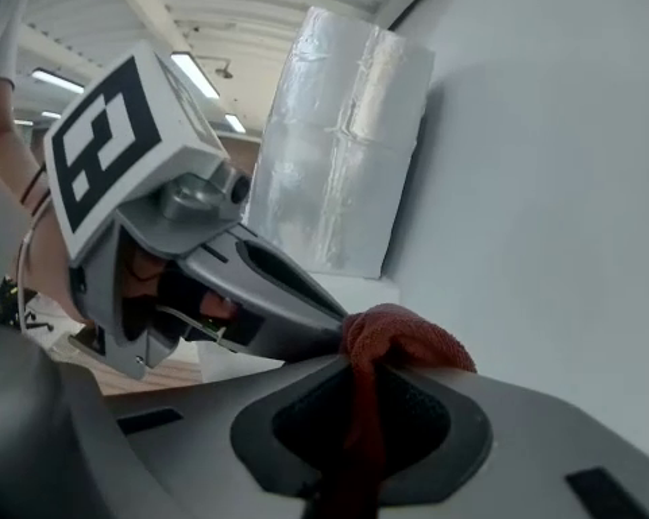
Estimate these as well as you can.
[INFO] farther item, the red cloth at <398, 334> vs the point at <246, 120>: the point at <246, 120>
[INFO] estimated 3D distance, the point at <252, 97> to the red cloth at <398, 334>: 400cm
[INFO] the point at <248, 135> or the point at <216, 378> in front: the point at <216, 378>
[INFO] camera range to the point at <255, 108>: 326cm
